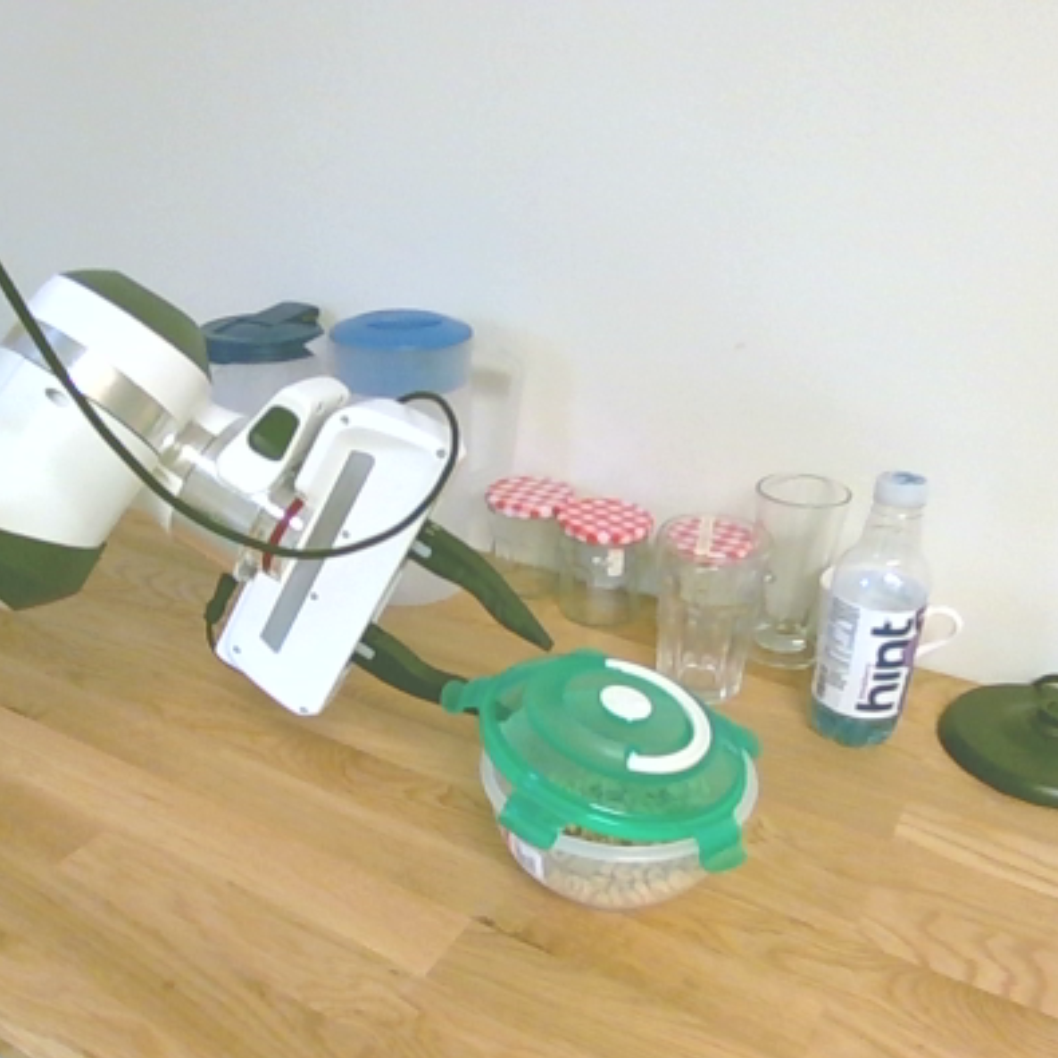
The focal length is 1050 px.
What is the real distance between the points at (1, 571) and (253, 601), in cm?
16.4
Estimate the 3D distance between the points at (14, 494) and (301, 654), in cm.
19.8
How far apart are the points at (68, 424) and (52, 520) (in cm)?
4.7
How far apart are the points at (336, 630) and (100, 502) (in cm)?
15.9
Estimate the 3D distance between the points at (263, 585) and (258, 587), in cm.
0.4
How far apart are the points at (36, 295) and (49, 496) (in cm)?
10.1
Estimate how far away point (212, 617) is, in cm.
66.4
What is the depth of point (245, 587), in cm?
63.7
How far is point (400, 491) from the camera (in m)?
0.589
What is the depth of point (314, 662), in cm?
64.2
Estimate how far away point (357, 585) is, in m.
0.616
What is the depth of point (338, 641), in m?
0.633
